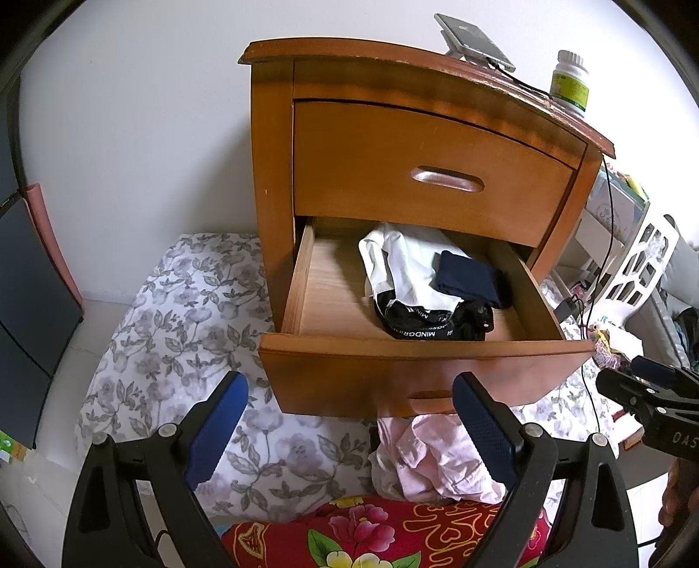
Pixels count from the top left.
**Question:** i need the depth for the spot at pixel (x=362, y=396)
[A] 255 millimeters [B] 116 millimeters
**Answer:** A

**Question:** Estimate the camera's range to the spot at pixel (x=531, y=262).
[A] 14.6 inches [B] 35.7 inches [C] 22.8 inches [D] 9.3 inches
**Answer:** A

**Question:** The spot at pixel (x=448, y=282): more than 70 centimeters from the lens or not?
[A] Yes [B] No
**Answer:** B

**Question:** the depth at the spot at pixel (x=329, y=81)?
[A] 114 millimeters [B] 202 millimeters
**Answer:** B

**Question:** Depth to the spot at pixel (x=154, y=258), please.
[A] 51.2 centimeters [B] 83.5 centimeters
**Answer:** B

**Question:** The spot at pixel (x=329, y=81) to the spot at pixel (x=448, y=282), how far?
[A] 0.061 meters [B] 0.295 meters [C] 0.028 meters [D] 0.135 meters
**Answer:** B

